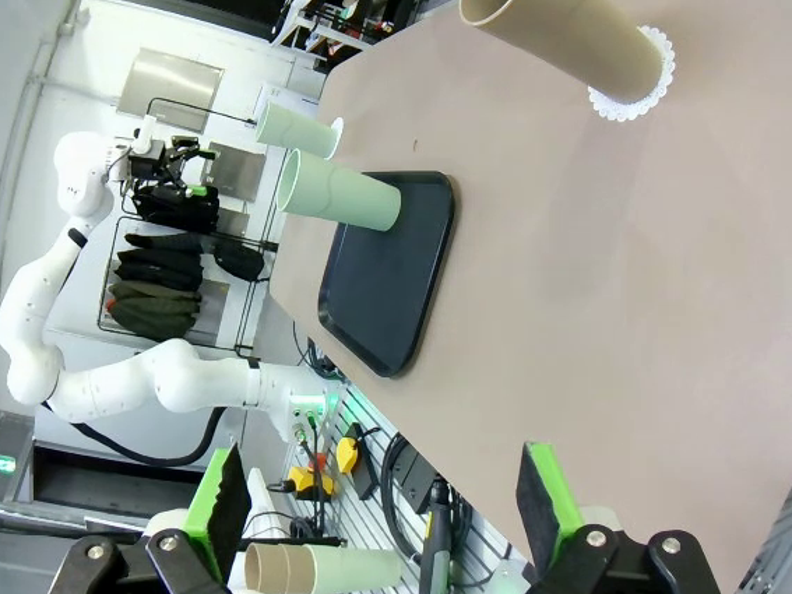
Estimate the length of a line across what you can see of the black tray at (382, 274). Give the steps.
Physical span ≈ 26.5 cm
Edge pixels: (357, 355), (411, 171)
Span in pixels = √((411 - 357)² + (355 - 171)²) = 192 px
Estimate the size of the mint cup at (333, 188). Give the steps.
Physical span ≈ 17.0 cm
Edge pixels: (281, 178), (400, 202)
Span in pixels = √((400 - 281)² + (202 - 178)²) = 121 px
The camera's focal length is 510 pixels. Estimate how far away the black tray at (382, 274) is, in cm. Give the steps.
Depth = focal length · physical span / span in pixels = 510 · 26.5 / 192 = 70.4 cm
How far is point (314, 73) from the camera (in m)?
4.260
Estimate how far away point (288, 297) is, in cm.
109.5
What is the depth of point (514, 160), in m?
0.494
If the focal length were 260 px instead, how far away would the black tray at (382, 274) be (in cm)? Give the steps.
Depth = focal length · physical span / span in pixels = 260 · 26.5 / 192 = 35.9 cm
